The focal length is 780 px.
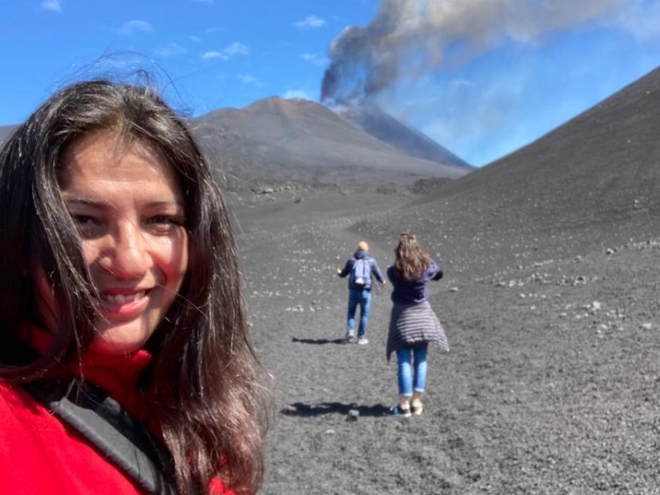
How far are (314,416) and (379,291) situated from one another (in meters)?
11.8

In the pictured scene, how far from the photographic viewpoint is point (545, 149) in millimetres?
40900

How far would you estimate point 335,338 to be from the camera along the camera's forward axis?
13578mm

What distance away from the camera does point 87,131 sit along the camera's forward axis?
1.46 meters

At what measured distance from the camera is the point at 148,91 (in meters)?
1.67

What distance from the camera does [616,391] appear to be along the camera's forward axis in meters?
7.22

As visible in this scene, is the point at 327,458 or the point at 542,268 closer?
the point at 327,458

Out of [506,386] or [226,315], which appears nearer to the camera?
[226,315]

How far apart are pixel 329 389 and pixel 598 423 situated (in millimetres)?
3862

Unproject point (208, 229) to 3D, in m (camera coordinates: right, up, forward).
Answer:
(-0.26, 0.04, 1.66)

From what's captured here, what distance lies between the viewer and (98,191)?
4.68 ft

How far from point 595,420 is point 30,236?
5.90 meters

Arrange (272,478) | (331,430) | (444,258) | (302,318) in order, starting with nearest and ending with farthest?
1. (272,478)
2. (331,430)
3. (302,318)
4. (444,258)

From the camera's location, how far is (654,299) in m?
11.5

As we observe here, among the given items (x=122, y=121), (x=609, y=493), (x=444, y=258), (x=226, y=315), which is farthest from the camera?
(x=444, y=258)

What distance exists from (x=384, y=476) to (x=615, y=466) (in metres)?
1.74

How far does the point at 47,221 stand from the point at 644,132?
36.9m

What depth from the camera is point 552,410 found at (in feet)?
23.0

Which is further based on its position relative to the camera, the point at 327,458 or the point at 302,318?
the point at 302,318

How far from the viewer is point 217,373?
1.75 m

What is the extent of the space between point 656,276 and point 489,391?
6.44 m

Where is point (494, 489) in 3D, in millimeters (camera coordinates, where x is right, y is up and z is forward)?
(1157, -1698, 5502)

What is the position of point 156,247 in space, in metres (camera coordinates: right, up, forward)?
(-0.34, 0.00, 1.55)
